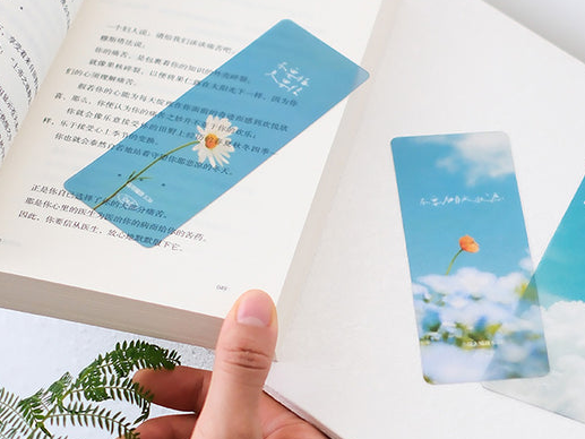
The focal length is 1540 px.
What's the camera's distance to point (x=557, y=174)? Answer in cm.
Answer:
~75.6 cm.
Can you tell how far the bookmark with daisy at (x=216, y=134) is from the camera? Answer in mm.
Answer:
~728 mm.
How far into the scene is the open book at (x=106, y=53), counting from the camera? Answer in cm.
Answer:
~75.3 cm.
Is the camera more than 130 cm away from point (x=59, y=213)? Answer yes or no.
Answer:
No.
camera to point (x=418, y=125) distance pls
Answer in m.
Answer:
~0.772 m.
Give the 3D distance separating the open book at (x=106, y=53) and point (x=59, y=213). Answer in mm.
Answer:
~95 mm.
